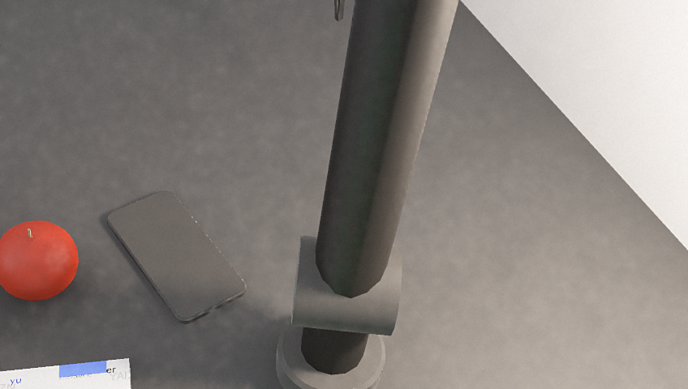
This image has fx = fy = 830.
Quick one: the spot at <353, 66> or the phone seen at <176, 256>, which is farther out from the camera?
the phone seen at <176, 256>
Quick one: the spot at <7, 66> or the spot at <405, 337>, which is farther out from the camera?
the spot at <7, 66>
Quick one: the spot at <204, 262> or the spot at <165, 72>, which is farther out from the camera?
the spot at <165, 72>
Quick one: the spot at <445, 263> or the spot at <121, 379>, which is farther out from the camera?
the spot at <445, 263>
For the log: distance between the spot at <165, 72> and the phone seen at <176, 256>? A rough figure will do.
30 cm
What's the straight distance from the spot at <204, 262> over to the spot at <121, 379>? A rough figure will do.
15 cm
Not the pixel distance, the real one: how far is the spot at <7, 66> from the spot at <405, 337>? A rough figure will do.
58 cm
